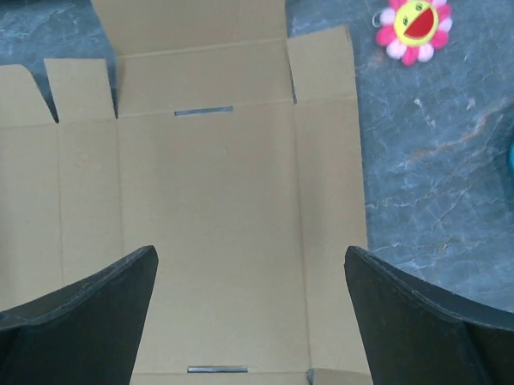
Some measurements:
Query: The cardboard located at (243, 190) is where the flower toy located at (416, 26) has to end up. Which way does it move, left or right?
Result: Left.
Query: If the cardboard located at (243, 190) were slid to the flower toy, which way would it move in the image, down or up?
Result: Up.
